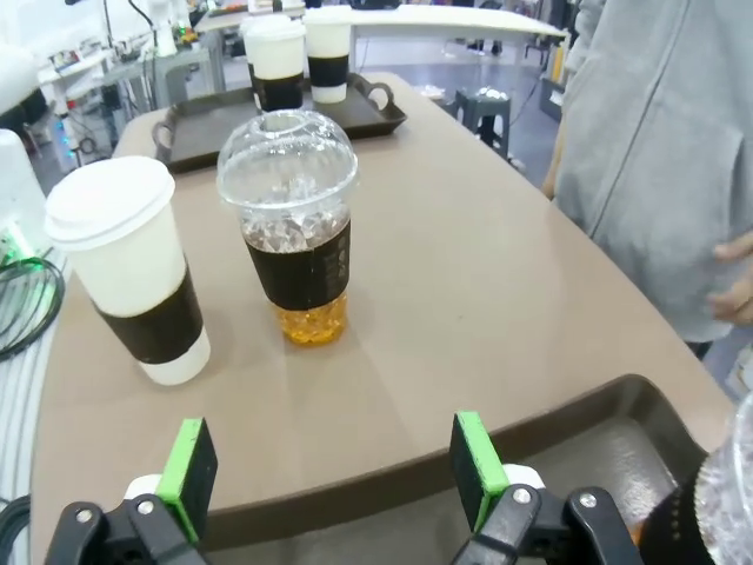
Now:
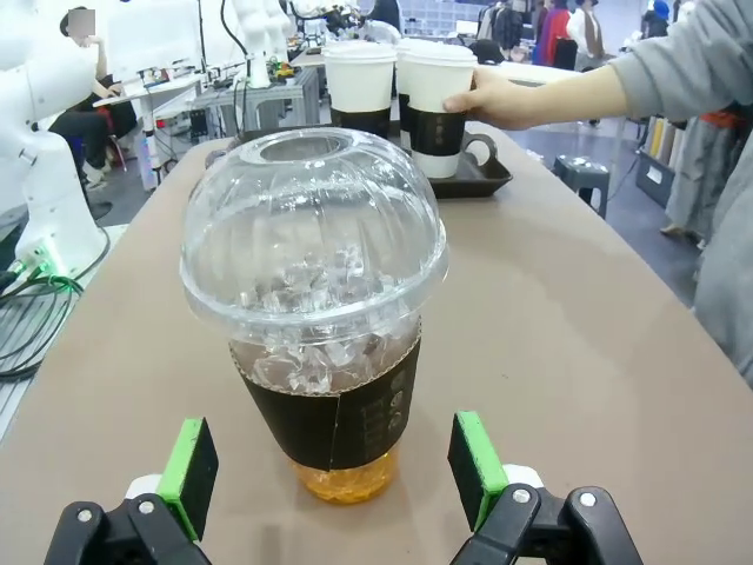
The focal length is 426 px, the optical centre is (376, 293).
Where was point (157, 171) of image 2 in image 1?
[75, 151]
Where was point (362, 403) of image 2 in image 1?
[324, 255]
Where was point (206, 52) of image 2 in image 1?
[111, 27]
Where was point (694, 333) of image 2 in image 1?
[558, 220]
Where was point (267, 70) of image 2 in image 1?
[173, 37]
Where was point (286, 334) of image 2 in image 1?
[288, 214]
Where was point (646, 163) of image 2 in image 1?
[548, 87]
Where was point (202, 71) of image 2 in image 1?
[109, 46]
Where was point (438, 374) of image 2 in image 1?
[364, 262]
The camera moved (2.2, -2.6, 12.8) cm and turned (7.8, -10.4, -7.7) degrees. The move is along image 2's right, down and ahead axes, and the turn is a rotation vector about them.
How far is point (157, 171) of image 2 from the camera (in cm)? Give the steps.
In image 1: (75, 151)
Lens distortion: too large to triangulate
Estimated depth ≈ 218.3 cm
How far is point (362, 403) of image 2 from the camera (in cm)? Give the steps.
In image 1: (324, 255)
Lens distortion: small
Corrected for the turn = (324, 255) rotated by (-7.8, 10.4, 7.7) degrees = (403, 312)
Disparity in y = 312 - 403 = -91 px
Pixels from centre = 312 - 293 = 19 px
Depth = (focal length * move down - pixels from centre * move ahead) / disparity = (426 * (-2.6) - 19 * 12.8) / (-91) = (-1107.6 - 243.2) / (-91) = -1350.8 / (-91) = 14.8 cm
